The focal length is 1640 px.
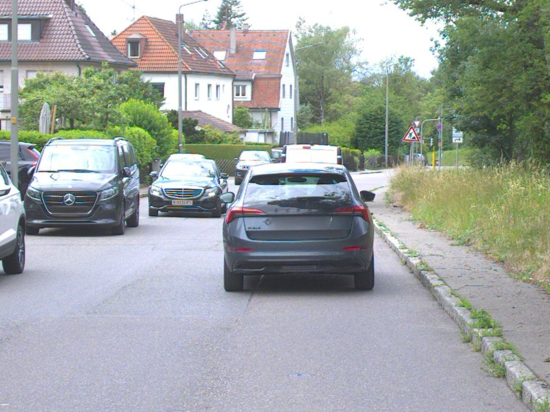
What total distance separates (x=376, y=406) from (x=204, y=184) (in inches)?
1172

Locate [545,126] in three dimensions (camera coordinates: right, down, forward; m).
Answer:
(8.10, -2.36, 48.84)

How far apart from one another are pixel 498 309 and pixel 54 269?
9322mm

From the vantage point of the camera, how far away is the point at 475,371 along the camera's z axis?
12600mm

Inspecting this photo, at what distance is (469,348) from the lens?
14111 mm

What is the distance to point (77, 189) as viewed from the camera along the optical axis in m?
31.6

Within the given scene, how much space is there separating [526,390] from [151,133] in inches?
2087

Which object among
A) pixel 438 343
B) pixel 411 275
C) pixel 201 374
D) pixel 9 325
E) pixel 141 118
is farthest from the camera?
pixel 141 118

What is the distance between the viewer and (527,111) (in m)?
50.3

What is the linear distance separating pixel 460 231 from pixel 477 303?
638 inches

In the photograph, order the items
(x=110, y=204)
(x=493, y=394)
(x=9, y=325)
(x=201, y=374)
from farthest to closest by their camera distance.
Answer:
(x=110, y=204), (x=9, y=325), (x=201, y=374), (x=493, y=394)

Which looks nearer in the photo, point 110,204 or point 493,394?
point 493,394

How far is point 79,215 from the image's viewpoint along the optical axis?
31.6 metres

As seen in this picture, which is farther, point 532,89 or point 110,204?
point 532,89

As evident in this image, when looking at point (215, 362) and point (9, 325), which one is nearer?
point (215, 362)

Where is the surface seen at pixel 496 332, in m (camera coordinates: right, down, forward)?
(1.84, 1.05, 13.62)

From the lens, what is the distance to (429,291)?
20008 millimetres

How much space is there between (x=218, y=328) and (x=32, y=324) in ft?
6.02

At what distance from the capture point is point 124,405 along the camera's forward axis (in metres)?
10.8

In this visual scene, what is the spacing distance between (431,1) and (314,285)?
115 ft

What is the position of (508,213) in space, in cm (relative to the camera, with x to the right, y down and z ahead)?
(368, 12, 2583)

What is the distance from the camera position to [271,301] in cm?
1849

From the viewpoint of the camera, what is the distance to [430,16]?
4922 cm
